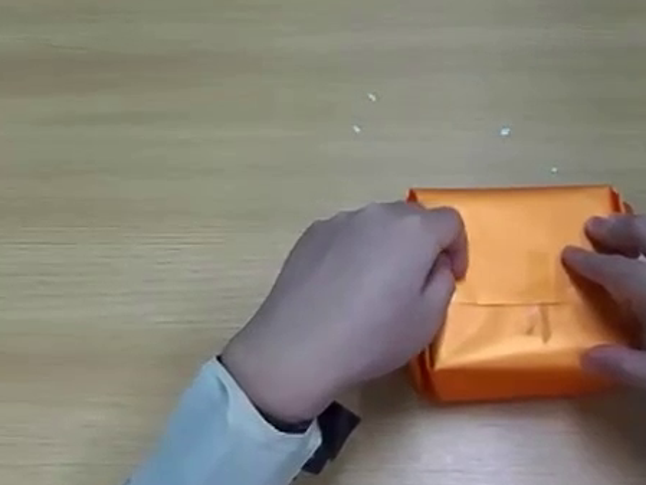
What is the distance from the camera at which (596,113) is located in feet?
1.880

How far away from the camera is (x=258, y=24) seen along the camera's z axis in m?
0.645

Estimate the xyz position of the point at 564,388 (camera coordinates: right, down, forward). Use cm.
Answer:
(14.0, 8.4, 42.7)

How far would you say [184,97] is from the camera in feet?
2.049

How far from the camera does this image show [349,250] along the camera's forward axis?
37.5 centimetres

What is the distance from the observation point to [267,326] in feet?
1.183

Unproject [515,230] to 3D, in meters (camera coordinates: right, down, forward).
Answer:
(0.120, -0.007, 0.464)

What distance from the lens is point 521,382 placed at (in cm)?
43.0

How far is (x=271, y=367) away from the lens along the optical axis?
346mm

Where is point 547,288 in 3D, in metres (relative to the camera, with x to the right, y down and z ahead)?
(0.134, 0.027, 0.442)

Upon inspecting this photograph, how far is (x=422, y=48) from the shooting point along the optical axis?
2.026 feet

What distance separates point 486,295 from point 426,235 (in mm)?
85

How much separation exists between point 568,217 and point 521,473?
6.36 inches

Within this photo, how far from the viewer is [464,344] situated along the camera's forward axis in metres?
0.435
